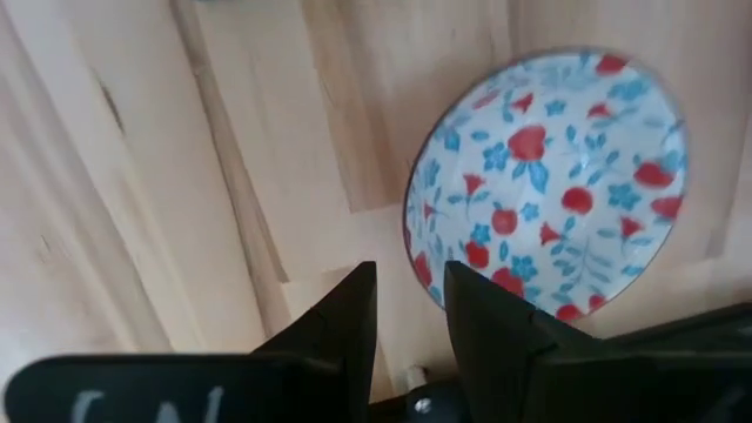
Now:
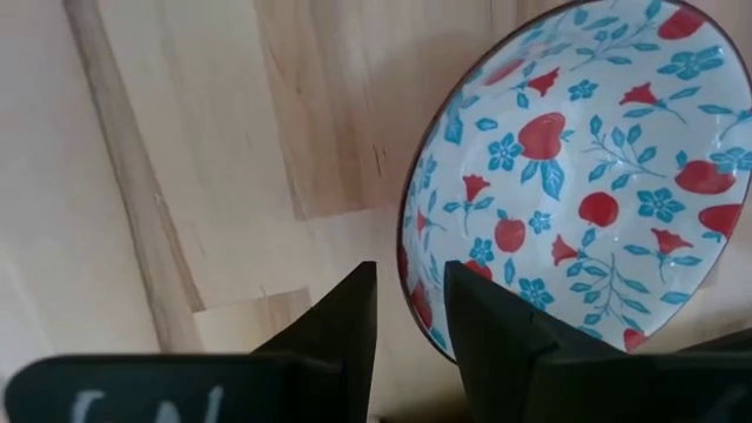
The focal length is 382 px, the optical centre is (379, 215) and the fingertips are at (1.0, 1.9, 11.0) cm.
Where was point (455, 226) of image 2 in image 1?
[457, 214]
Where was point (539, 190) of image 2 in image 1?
[528, 186]
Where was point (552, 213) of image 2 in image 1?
[540, 204]
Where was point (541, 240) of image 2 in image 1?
[530, 225]
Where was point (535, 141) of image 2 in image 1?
[522, 146]
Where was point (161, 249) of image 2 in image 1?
[258, 240]
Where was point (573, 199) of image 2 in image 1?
[557, 192]
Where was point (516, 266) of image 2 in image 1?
[509, 246]
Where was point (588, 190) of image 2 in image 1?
[568, 185]
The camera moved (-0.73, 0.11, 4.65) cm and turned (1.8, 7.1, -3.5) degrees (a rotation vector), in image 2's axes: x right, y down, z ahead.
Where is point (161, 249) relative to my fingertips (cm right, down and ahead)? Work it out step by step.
Same point in image 1: (258, 240)
Lens distortion: small
Without the rotation = (258, 240) rotated by (-1.8, -7.1, 3.5) degrees = (201, 244)
Shift in x = 201 - 161 = 40 px
Pixels from centre = 201 - 379 = -178 px
Depth = (focal length * move right - pixels from centre * move ahead) / shift = (382 * (-0.73) - (-178) * 4.65) / 40 = (-278.86 - (-827.7)) / 40 = 548.84 / 40 = 13.7 cm
Right of the camera = (x - centre x) * depth / focal length = (161 - 379) * 13.7 / 382 = -7.8 cm
Down from the camera = (y - centre y) * depth / focal length = (249 - 215) * 13.7 / 382 = 1.2 cm
Offset = (right, down, depth) - fingertips = (-7.8, 1.2, 13.7) - (1.0, 1.9, 11.0) = (-8.8, -0.7, 2.7) cm
Is that point where the fingertips would close? no
